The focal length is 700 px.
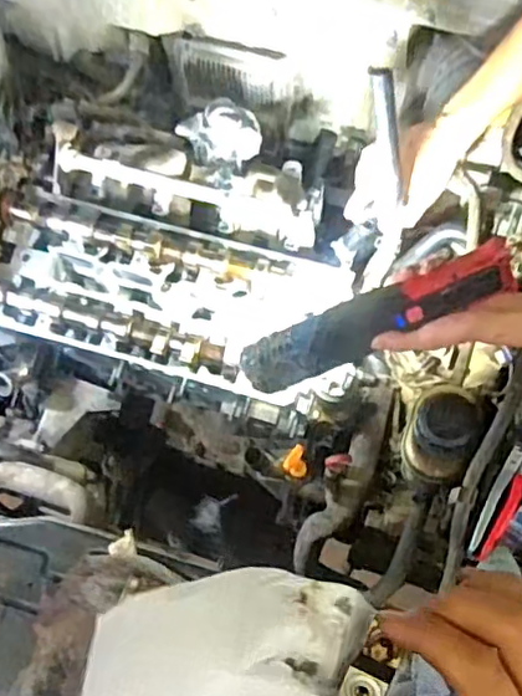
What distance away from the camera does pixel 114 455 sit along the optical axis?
3.807 feet

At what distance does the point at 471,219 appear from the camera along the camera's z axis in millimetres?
924

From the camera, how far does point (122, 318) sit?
93.5 cm

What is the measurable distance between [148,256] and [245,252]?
5.05 inches

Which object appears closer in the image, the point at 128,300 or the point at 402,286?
the point at 402,286

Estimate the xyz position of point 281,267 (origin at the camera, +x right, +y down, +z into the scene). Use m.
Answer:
(0.030, -0.089, 0.938)

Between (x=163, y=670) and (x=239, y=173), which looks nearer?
(x=163, y=670)

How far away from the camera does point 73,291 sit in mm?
979

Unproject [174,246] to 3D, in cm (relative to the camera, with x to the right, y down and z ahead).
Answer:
(-10.5, -11.3, 95.0)

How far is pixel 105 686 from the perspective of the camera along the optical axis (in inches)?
10.73

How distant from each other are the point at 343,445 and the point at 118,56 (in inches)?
28.17

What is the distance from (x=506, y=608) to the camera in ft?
0.832

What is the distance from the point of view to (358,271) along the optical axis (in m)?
1.046

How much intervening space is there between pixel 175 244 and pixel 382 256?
280 millimetres

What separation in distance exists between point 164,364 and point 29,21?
0.591 meters

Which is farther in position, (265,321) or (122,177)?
(122,177)

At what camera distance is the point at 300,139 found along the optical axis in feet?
4.250

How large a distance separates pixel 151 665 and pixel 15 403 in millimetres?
908

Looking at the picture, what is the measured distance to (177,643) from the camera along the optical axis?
0.266 meters

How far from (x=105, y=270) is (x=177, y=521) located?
58.3 cm

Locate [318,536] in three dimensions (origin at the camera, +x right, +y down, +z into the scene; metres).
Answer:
(0.085, 0.276, 0.977)

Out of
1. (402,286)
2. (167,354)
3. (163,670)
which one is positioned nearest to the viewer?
(163,670)

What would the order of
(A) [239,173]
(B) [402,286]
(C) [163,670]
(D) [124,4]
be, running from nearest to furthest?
(C) [163,670]
(B) [402,286]
(A) [239,173]
(D) [124,4]
